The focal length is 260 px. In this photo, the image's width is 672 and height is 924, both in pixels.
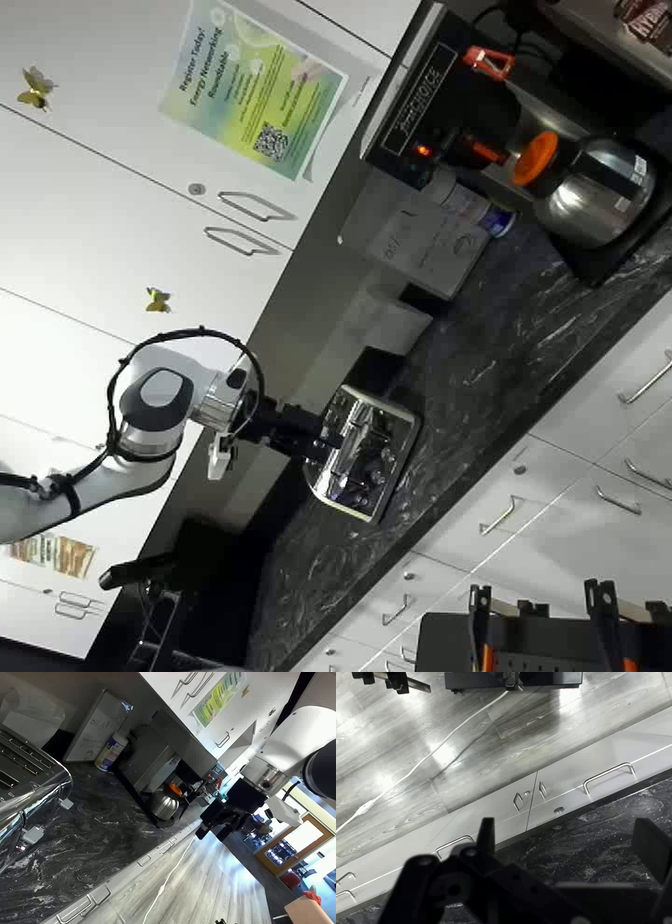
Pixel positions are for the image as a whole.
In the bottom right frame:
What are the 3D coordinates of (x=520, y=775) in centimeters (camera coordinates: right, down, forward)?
(8.2, -11.1, 127.8)

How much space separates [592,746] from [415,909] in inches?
46.30

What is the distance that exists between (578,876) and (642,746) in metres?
0.42

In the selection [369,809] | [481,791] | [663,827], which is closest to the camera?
[663,827]

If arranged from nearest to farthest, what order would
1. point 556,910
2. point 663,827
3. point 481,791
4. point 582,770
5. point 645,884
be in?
1. point 556,910
2. point 663,827
3. point 645,884
4. point 582,770
5. point 481,791

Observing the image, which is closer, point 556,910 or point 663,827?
point 556,910

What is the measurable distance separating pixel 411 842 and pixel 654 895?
1.05 m

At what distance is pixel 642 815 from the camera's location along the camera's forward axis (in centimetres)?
42.1

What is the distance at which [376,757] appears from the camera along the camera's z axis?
137.6 cm

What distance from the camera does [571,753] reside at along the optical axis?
3.962 feet

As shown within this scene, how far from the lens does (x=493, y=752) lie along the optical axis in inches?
50.14

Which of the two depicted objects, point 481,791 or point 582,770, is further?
point 481,791

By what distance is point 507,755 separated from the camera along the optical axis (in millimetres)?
1265

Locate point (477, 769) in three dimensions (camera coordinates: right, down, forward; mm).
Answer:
(-132, -146, 1306)

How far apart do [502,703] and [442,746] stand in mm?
365

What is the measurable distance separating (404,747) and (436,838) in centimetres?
66.6

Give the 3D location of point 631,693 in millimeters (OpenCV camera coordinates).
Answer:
(574, -470, 1130)

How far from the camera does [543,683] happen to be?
103.2 centimetres

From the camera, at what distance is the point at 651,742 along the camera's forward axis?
0.66m

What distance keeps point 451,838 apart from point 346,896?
34.3 cm

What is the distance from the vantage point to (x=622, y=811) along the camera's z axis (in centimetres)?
42.5

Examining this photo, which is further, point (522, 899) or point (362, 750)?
point (362, 750)

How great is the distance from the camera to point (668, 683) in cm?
110.0
